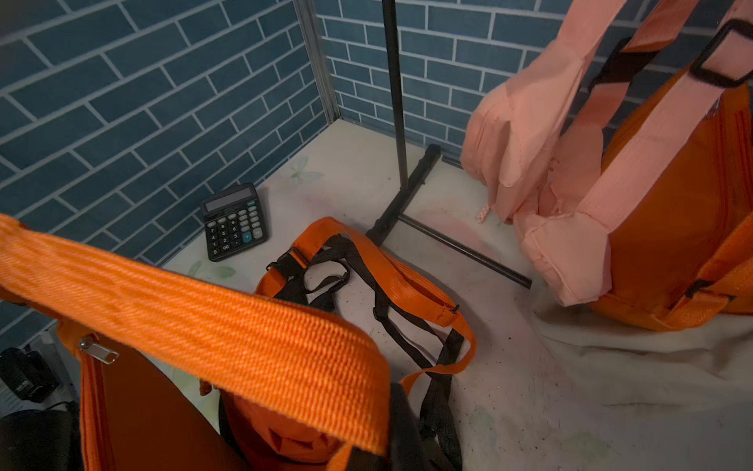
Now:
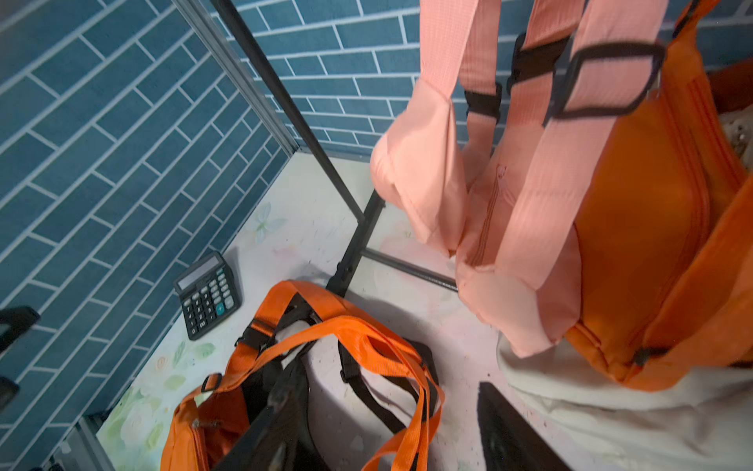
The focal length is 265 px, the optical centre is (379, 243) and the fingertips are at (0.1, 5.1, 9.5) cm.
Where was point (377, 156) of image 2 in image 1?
[490, 101]
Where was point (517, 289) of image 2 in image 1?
[594, 231]
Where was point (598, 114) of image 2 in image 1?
[716, 81]
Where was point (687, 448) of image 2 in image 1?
[709, 374]
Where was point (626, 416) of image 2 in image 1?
[654, 356]
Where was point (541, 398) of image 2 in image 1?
[572, 345]
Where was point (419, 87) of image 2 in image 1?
[553, 46]
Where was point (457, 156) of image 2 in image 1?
[568, 111]
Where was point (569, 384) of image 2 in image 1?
[601, 332]
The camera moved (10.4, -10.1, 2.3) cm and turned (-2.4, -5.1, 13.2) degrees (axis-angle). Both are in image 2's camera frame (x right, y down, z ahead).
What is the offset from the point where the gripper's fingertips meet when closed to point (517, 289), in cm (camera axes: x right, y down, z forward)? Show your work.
In image 1: (594, 231)
Lens distortion: small
With the camera's turn undone = (594, 231) rotated by (2.4, 5.1, -13.2) degrees = (627, 162)
Disparity in y = 162 - 289 = -127 px
Pixels from centre = 162 - 243 = -81 px
Depth = (focal length * move down - pixels from centre * move ahead) / disparity = (265 * (-10.1) - (-81) * 2.3) / (-127) = (-2676.5 - (-186.3)) / (-127) = -2490.2 / (-127) = 19.6 cm
Right of the camera: about 10.1 cm
Down from the camera: about 3.1 cm
From the fingertips = (right, down, depth) - fingertips = (10.1, 3.1, 19.6) - (0.1, 5.1, 9.5) = (10.0, -2.0, 10.1) cm
Would closing now pinch that exact spot? no
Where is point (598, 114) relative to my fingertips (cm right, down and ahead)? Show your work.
In image 1: (716, 81)
Lens distortion: small
With the camera's turn undone = (716, 81) rotated by (2.4, 5.1, -13.2) degrees = (742, -45)
Disparity in y = -45 - 114 = -159 px
Pixels from centre = -45 - 243 = -288 px
Depth = (focal length * move down - pixels from centre * move ahead) / disparity = (265 * (-10.1) - (-288) * 2.3) / (-159) = (-2676.5 - (-662.4)) / (-159) = -2014.1 / (-159) = 12.7 cm
Right of the camera: about 10.5 cm
Down from the camera: about -5.8 cm
From the fingertips = (right, down, depth) - fingertips = (10.5, -5.8, 12.7) - (0.1, 5.1, 9.5) = (10.4, -10.9, 3.2) cm
Would closing now pinch that exact spot? no
